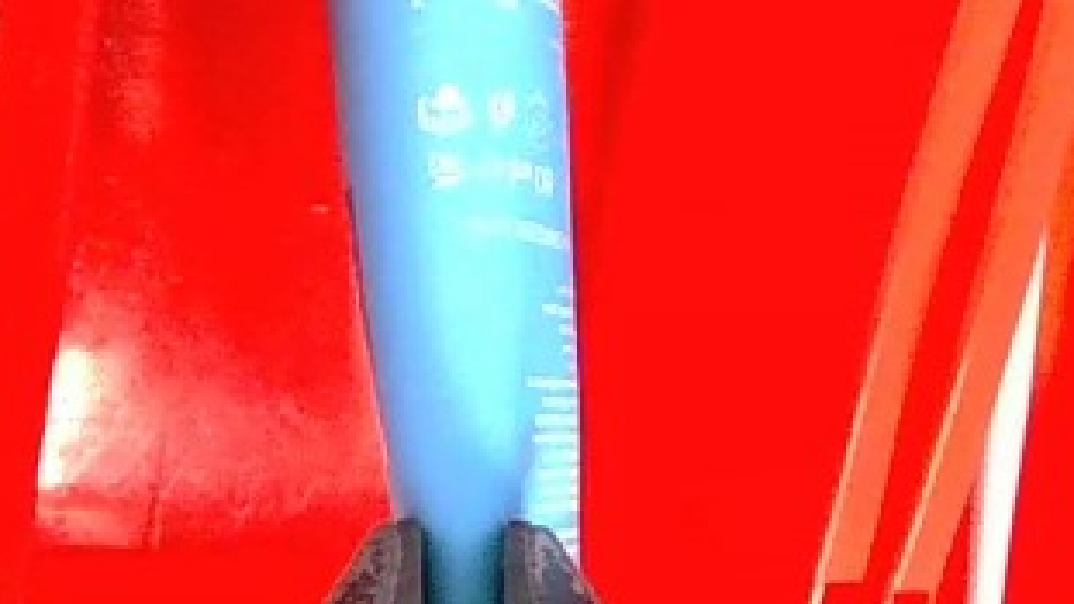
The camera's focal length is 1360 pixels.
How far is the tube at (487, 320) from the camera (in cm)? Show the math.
Real size ≈ 2.3 cm
Opposite edges: (371, 334), (570, 311)
Size in pixels = √((570 − 371)² + (334 − 311)²) = 200 px
Depth = focal length × real size ÷ size in pixels = 1360 × 2.3 ÷ 200 = 15.6 cm
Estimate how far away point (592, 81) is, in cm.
22.8
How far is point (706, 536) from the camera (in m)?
0.205
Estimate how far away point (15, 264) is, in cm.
13.0
